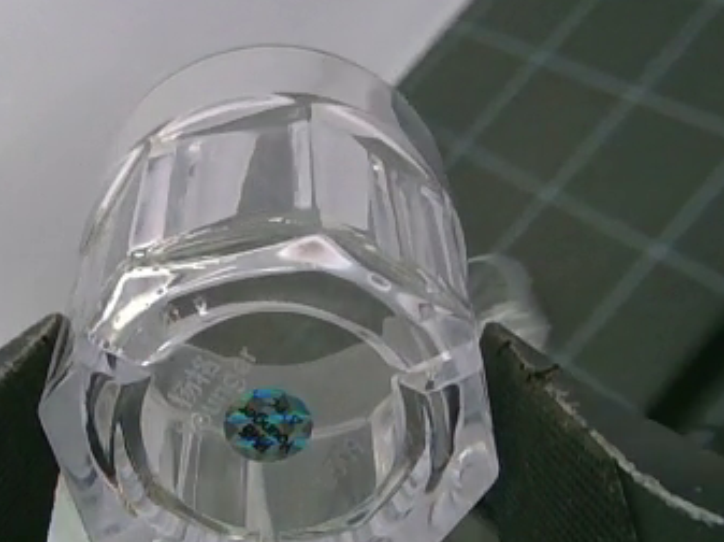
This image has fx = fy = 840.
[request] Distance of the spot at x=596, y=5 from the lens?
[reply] Seen from the camera, the spot at x=596, y=5 lies at a depth of 76.0cm.
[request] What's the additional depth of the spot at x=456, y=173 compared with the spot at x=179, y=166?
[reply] Along the optical axis, the spot at x=456, y=173 is offset behind the spot at x=179, y=166 by 60.7cm.
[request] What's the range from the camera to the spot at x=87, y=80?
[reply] The spot at x=87, y=80 is at a depth of 69.5cm.
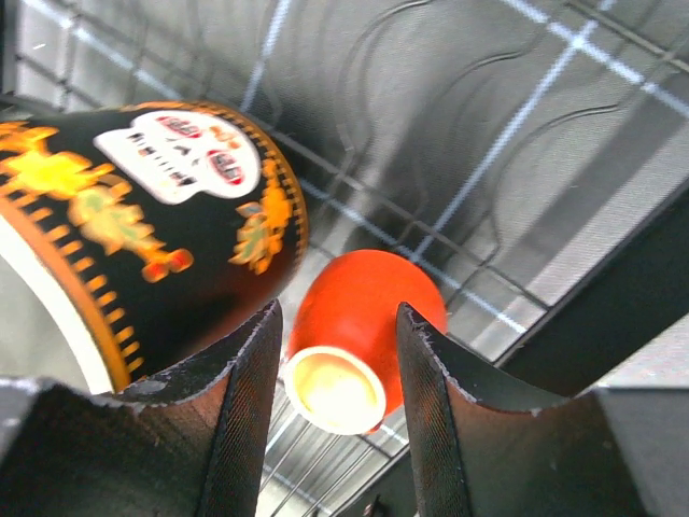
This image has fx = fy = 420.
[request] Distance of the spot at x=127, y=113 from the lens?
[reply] Seen from the camera, the spot at x=127, y=113 lies at a depth of 13.6cm.
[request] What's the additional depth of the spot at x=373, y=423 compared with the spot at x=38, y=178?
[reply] Along the optical axis, the spot at x=373, y=423 is offset behind the spot at x=38, y=178 by 5.6cm.
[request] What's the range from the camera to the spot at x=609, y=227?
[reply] The spot at x=609, y=227 is at a depth of 17.2cm.
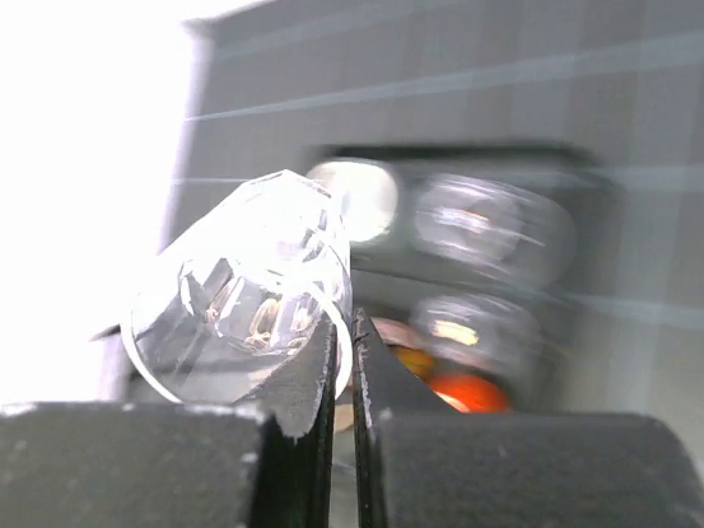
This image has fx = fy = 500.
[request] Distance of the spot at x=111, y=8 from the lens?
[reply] Seen from the camera, the spot at x=111, y=8 lies at a depth of 78.4cm.
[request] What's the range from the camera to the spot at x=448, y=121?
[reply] The spot at x=448, y=121 is at a depth of 55.4cm.
